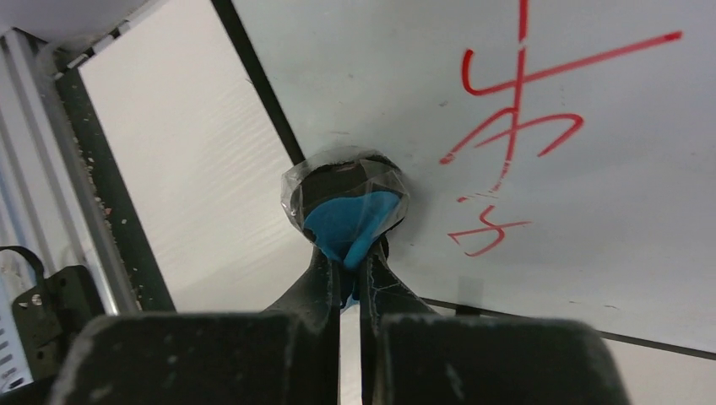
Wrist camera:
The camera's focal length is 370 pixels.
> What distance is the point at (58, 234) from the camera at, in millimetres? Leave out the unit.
286
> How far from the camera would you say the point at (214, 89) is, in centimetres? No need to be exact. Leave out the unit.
26
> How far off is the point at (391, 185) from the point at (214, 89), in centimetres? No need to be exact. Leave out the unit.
20
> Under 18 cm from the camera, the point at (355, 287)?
Yes
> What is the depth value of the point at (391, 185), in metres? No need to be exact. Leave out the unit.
0.11
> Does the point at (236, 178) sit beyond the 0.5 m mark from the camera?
No
